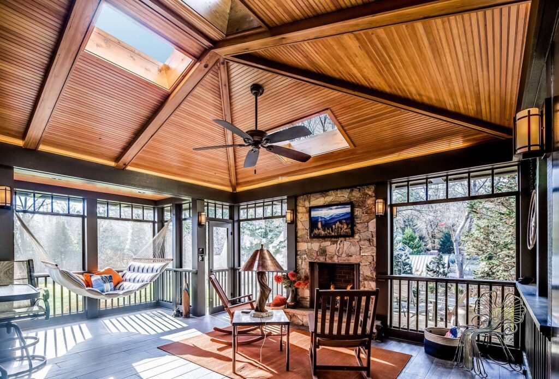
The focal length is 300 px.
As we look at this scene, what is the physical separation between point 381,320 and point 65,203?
21.8ft

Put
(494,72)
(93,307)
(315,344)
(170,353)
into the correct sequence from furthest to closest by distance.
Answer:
(93,307) > (170,353) > (315,344) > (494,72)

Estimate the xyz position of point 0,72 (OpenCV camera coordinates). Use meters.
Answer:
(-3.22, -1.34, 3.51)

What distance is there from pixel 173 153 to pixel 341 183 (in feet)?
10.6

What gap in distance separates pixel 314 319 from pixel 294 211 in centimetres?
314

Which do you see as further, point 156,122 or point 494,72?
point 156,122

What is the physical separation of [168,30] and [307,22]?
5.30ft

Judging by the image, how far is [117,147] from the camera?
16.9 ft

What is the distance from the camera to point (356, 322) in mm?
3498

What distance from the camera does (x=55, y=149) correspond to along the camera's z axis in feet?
15.3

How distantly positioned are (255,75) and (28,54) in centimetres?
268

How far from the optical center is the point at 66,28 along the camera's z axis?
3131 mm

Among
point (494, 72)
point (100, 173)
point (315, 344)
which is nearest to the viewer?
point (494, 72)

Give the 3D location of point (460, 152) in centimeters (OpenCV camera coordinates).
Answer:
(265, -54, 446)

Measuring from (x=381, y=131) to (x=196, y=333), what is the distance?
4.64 m

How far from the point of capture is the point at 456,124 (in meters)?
4.05

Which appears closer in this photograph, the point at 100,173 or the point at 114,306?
the point at 100,173

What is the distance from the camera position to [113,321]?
6.15 m

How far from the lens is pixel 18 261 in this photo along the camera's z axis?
4203 mm

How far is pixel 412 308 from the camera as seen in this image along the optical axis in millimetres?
5160

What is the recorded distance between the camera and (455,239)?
16.4ft

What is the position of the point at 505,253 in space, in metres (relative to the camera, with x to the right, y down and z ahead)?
(3.39, 0.95, 4.57)

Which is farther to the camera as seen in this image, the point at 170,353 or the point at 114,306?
the point at 114,306
